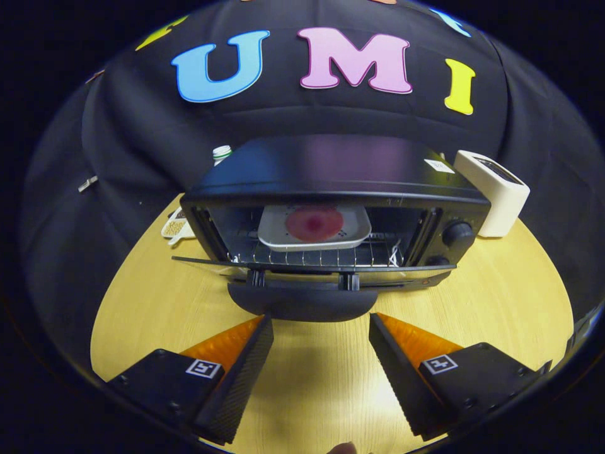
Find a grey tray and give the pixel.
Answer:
(354,232)

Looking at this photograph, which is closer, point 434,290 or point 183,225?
point 434,290

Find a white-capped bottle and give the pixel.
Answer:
(222,153)

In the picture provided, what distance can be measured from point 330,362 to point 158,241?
44.7 cm

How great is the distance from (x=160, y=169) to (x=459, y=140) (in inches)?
48.61

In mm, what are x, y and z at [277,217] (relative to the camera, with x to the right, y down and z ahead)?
(-37, -15, 300)

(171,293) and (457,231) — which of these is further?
(171,293)

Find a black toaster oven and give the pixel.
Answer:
(341, 183)

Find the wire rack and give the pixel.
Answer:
(316, 255)

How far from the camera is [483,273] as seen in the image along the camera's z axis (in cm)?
25.1

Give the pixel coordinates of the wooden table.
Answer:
(493, 296)

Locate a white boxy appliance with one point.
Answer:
(493, 192)

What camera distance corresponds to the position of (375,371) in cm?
17.3

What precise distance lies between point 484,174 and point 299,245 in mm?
423

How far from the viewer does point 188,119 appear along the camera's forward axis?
57.9cm

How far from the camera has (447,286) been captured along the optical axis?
255 millimetres

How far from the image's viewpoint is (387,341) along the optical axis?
0.095 metres

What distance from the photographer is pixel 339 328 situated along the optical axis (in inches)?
8.99

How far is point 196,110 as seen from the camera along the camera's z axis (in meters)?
0.557

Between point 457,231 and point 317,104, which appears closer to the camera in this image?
point 457,231

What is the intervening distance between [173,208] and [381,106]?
2.492 ft

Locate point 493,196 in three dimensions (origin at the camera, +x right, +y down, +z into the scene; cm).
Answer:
(38.8, -8.0, 28.2)

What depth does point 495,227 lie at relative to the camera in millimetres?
295
